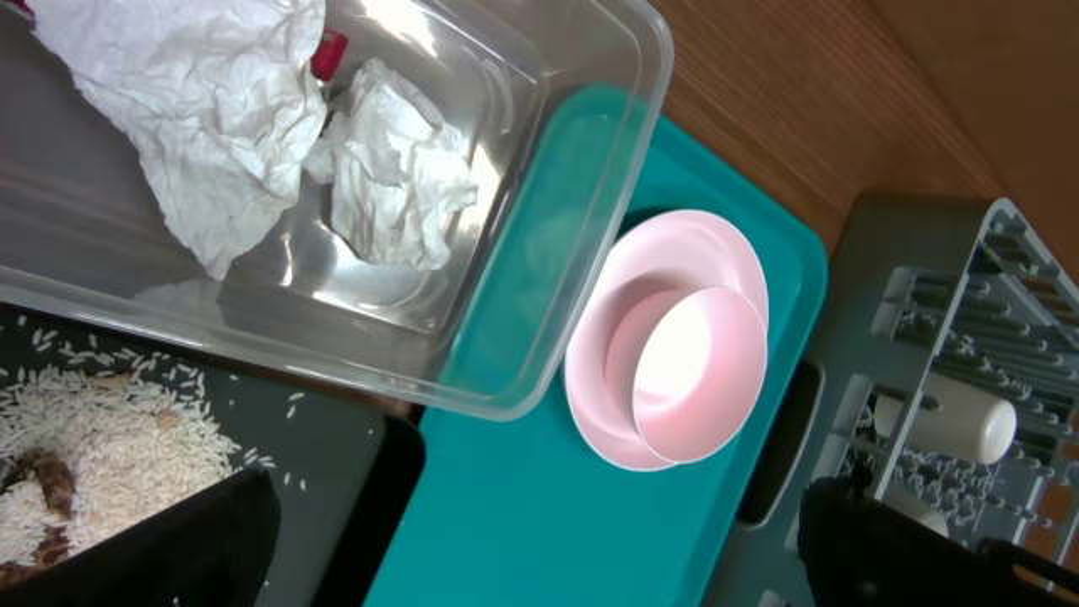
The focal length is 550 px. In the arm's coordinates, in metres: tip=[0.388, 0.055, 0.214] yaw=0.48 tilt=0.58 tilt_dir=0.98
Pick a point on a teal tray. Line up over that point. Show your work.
Teal tray: pixel (536, 528)
Going straight down, the gripper lands at: (326, 295)
Offset right in the picture: about 0.127 m
Offset up in the picture: about -0.174 m
Picture right, in the arm's axes = (cos(yaw), sin(yaw)) = (cos(0.48), sin(0.48)) = (0.887, 0.462)
Picture up, in the arm's axes = (-sin(yaw), cos(yaw)) = (-0.462, 0.887)
Move = offset right * picture right + offset up * picture up = 0.127 * (0.887, 0.462) + (-0.174) * (-0.462, 0.887) = (0.193, -0.096) m
Goal = tip + move = (0.388, 0.055) + (0.193, -0.096) = (0.581, -0.041) m
Distance to move = sqrt(0.193^2 + (-0.096)^2) = 0.216 m
Lined up already (within 0.02 m)? 0.216 >= 0.02, so no
